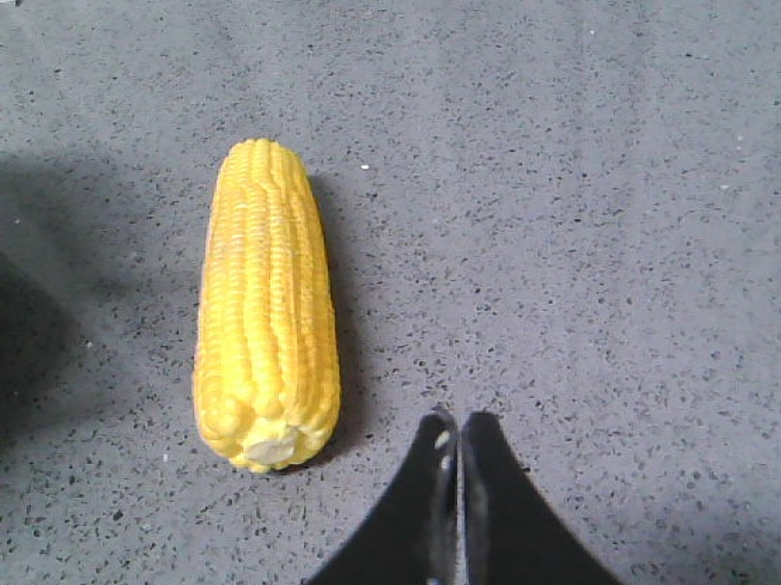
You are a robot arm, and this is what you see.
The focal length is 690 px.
Does the corn measure less than 2.8 centimetres from side to side? Write 1 for yes and 0 for no.

0

I want to know how far the corn is from the camera. (Unit: cm)

22.7

